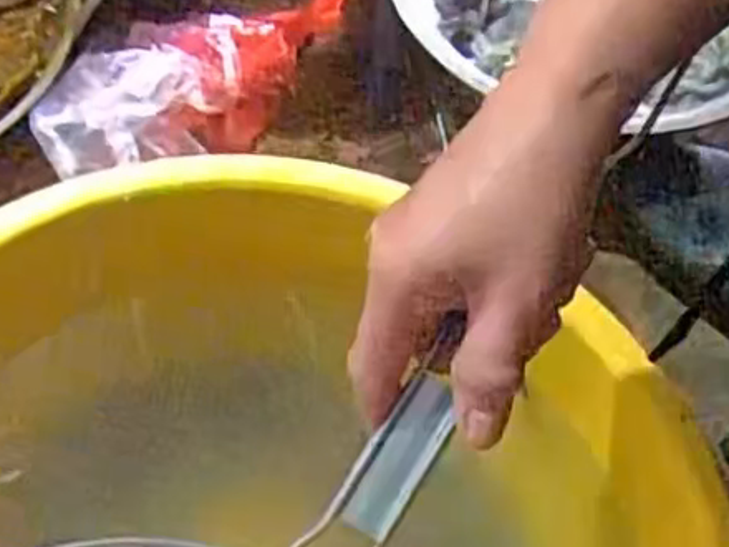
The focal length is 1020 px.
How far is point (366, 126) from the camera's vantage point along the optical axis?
71.6 cm

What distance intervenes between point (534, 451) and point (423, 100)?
30.2 cm

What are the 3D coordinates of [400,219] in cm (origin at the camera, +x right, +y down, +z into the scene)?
(1.2, -1.8, 34.1)

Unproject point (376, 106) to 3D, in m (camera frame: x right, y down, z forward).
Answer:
(0.009, -0.118, 0.716)

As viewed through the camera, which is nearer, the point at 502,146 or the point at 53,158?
the point at 502,146

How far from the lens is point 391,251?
33.6 cm

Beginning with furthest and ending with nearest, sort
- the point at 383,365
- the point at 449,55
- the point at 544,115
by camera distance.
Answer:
1. the point at 449,55
2. the point at 383,365
3. the point at 544,115

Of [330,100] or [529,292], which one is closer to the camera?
[529,292]

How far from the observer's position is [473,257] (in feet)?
1.078

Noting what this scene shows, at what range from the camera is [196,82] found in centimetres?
68.4

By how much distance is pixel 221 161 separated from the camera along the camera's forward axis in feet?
1.576

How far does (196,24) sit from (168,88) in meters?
0.060

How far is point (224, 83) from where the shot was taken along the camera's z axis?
69.7 cm

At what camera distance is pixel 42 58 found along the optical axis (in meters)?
0.637

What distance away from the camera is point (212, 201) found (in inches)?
18.94

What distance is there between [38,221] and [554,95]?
0.842 feet

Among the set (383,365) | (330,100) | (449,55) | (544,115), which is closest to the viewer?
(544,115)

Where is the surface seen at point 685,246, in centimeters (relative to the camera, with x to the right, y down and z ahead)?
(19.5, -1.7, 62.4)

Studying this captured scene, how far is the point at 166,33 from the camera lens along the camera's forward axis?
70.0cm

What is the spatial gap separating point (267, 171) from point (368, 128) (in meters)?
0.242

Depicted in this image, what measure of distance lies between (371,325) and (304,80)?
0.397 m

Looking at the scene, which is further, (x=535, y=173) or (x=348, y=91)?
(x=348, y=91)
